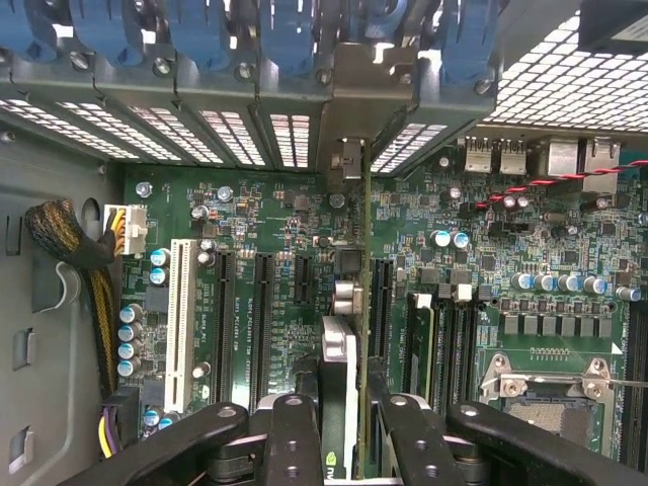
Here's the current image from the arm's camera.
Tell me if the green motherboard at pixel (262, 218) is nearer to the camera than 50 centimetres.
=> Yes.
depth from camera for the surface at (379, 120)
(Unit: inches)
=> 4.5 inches.
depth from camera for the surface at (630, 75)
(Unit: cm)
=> 12.5 centimetres.
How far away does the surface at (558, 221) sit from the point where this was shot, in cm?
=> 21.6 centimetres.
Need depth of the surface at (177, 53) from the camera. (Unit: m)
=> 0.097 metres.
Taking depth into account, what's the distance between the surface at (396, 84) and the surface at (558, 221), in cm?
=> 16.3 centimetres.
